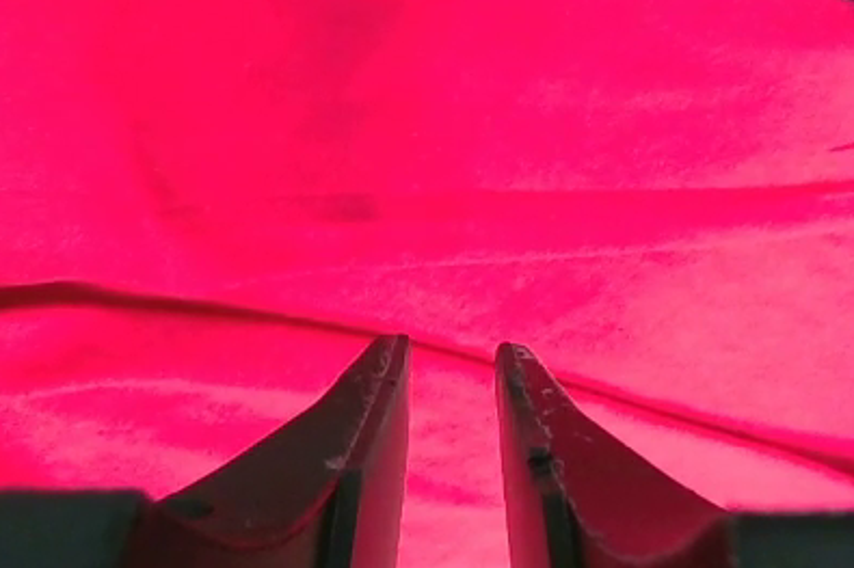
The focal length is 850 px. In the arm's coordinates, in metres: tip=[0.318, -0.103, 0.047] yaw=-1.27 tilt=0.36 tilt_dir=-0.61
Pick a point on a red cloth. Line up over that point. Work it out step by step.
Red cloth: at (169, 100)
Going straight down, the gripper lands at: (409, 246)
Error right in the image ≈ -0.041 m
Error up in the image ≈ 0.038 m
Image right, in the arm's axes = (cos(yaw), sin(yaw)) = (cos(-1.27), sin(-1.27)) = (0.296, -0.955)
Image up, in the arm's axes = (-sin(yaw), cos(yaw)) = (0.955, 0.296)
Move = error right · image right + error up · image up = -0.041 · (0.296, -0.955) + 0.038 · (0.955, 0.296) = (0.024, 0.050) m
Target = tip + move = (0.318, -0.103) + (0.024, 0.050) = (0.342, -0.053) m
Distance to move = √(0.024² + 0.050²) = 0.055 m
Lined up to begin with (within 0.02 m)? 0.055 ≥ 0.02, so no
